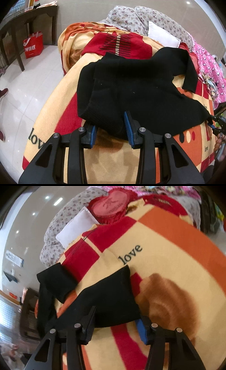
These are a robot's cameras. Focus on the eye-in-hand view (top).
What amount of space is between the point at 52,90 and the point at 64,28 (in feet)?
3.568

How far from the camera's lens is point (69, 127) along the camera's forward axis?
4.58 inches

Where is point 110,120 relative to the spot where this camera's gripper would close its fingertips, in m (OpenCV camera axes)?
(-0.001, 0.000, -0.023)

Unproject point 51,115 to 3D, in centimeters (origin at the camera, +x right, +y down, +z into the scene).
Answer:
(-10.2, 3.8, 11.8)

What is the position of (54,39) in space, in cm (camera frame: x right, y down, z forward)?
(-103.7, -96.5, 109.5)

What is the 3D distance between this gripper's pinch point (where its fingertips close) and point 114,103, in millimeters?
22

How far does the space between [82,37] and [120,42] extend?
18.3cm

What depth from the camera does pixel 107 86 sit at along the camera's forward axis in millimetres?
161

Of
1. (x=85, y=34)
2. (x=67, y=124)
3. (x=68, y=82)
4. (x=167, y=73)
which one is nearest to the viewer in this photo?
(x=67, y=124)

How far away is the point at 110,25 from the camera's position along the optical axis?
50.3 centimetres

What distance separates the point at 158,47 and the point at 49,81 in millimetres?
987

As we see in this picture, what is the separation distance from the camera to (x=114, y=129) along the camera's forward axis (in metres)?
0.105

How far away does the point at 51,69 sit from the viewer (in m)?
0.836

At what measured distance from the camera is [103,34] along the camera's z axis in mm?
258

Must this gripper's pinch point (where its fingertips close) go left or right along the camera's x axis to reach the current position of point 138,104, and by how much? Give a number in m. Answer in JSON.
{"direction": "right", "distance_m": 0.052}

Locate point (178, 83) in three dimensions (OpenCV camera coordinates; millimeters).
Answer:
(261, -37, 267)

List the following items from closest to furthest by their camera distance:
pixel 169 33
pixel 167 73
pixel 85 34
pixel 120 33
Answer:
1. pixel 167 73
2. pixel 85 34
3. pixel 120 33
4. pixel 169 33

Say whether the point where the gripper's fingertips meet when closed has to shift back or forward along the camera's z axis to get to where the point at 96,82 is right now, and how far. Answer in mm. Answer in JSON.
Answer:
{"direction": "forward", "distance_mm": 26}

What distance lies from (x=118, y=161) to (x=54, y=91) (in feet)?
0.557

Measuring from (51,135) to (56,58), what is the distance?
1212 millimetres

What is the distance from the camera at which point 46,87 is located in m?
0.703

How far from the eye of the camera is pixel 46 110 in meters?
0.119

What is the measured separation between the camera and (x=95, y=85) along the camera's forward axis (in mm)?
151

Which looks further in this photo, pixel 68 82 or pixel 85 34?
pixel 85 34

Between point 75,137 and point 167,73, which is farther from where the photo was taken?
point 167,73

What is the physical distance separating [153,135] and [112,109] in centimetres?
7.3

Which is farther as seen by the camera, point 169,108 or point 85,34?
point 85,34
